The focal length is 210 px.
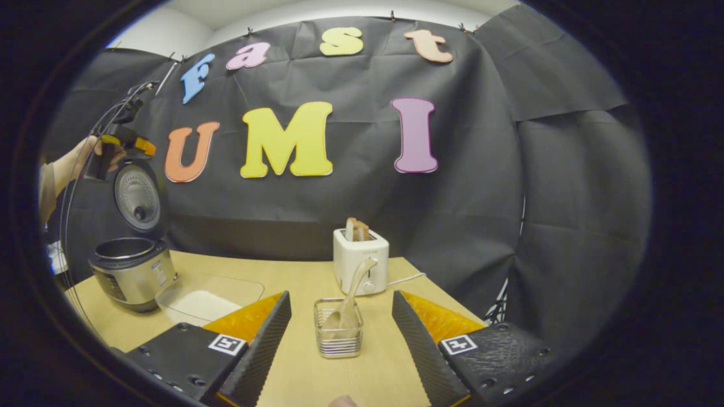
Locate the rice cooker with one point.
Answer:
(132, 270)

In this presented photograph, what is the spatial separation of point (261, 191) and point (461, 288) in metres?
0.875

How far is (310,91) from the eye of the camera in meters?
0.694

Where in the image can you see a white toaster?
[360,258]

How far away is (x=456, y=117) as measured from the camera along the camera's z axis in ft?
2.288

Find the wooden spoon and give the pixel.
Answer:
(352, 296)

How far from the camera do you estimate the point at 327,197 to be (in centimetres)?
71.6

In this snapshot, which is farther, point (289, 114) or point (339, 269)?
point (289, 114)

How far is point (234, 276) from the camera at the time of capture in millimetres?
542

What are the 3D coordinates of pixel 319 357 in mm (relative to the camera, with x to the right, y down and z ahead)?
(-64, 294, 262)

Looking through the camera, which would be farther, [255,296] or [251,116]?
[251,116]

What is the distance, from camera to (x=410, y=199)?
74.1 cm

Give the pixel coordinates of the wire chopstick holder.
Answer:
(338,336)

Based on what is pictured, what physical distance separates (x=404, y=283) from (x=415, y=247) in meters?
0.195

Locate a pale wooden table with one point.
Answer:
(310, 379)

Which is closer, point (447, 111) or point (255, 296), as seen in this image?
point (255, 296)

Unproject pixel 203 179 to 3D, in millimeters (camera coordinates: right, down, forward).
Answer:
(-616, -125, 662)

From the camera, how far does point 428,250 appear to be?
0.740m

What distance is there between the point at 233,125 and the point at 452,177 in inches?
33.74

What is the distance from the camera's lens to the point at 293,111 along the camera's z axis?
691 mm

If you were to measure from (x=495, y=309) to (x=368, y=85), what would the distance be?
3.868 ft

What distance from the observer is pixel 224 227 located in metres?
0.682
